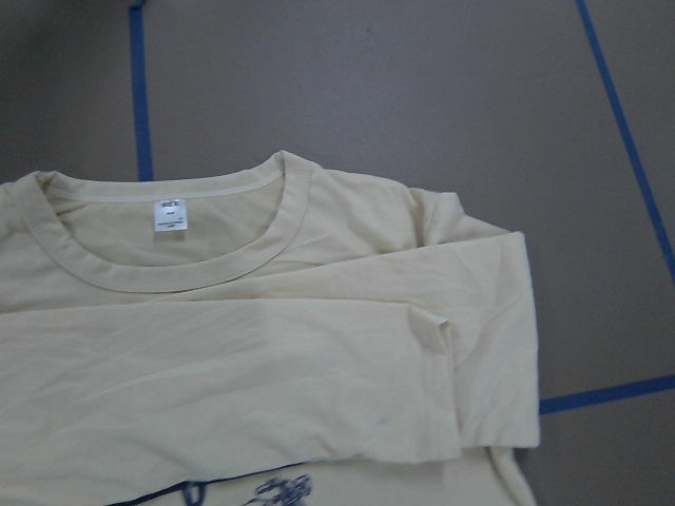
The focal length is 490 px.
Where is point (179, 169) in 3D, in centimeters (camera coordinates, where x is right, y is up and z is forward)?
(-11.3, 6.2, 34.9)

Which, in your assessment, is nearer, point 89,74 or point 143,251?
point 143,251

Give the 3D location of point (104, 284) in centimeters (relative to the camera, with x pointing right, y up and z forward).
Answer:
(-15.1, -1.8, 31.8)

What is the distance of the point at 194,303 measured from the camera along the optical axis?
0.323m

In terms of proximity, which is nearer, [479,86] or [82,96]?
[82,96]

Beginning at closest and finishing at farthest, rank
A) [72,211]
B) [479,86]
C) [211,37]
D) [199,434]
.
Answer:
[199,434] < [72,211] < [211,37] < [479,86]

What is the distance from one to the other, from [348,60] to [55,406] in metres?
0.325

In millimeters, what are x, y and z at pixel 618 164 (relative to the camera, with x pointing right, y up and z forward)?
(238, 77, 416)

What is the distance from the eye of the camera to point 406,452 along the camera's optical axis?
0.314 meters

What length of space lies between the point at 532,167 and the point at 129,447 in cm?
35.7

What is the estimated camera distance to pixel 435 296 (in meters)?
0.355

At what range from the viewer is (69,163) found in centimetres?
33.7

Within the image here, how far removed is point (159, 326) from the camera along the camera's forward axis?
1.034ft

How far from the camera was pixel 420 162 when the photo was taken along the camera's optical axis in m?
0.384

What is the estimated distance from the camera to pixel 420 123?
1.296 feet

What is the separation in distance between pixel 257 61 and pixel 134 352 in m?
0.236

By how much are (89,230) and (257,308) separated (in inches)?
4.86

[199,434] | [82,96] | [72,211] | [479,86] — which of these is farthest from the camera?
[479,86]

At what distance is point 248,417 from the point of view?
308 millimetres

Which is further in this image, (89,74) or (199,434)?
(89,74)

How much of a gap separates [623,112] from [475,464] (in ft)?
1.083

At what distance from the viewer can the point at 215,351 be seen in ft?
1.040

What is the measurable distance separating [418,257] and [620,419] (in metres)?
0.186
